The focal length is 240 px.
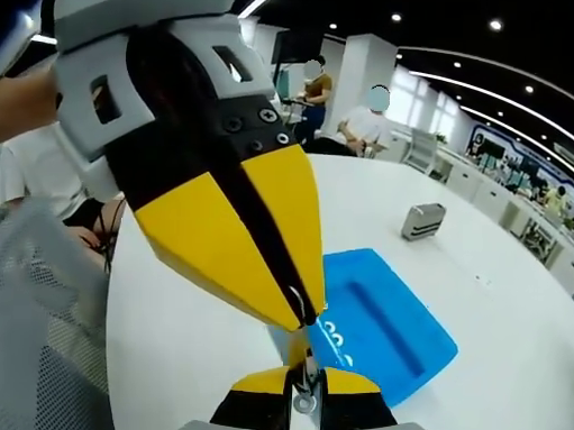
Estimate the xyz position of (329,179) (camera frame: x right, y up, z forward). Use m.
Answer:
(0.116, 0.100, 0.643)

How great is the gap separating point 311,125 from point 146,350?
2.442m

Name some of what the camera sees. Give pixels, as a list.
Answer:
- tweezers (301, 400)

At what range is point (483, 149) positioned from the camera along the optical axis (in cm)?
339.8

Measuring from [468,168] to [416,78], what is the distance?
132.80 inches

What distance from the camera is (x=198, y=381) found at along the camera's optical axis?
0.161m

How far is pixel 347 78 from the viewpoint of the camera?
328.3 centimetres

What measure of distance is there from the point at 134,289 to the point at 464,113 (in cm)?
701.2

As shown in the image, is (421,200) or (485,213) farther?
(485,213)

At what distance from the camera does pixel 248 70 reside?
0.073 meters

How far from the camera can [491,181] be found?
5.794 ft

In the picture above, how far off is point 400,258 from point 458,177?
7.954 feet

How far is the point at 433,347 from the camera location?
0.590ft

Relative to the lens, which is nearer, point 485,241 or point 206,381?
point 206,381

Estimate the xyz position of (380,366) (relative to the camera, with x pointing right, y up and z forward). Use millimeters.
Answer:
(94, -152, 192)

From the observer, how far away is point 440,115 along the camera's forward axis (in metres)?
4.538

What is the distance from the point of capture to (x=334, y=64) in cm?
373.3

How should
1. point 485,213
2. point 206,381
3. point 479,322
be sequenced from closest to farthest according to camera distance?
1. point 206,381
2. point 479,322
3. point 485,213
